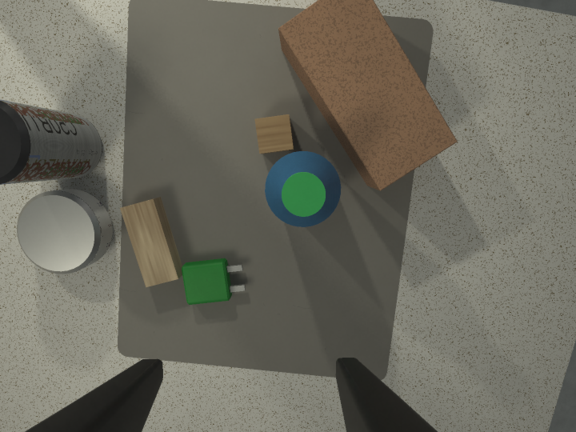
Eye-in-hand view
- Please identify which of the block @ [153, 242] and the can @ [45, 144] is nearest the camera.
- The can
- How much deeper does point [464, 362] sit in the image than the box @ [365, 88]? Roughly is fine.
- 107 mm
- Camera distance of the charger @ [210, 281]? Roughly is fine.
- 421 mm
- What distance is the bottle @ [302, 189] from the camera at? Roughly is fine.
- 273 mm
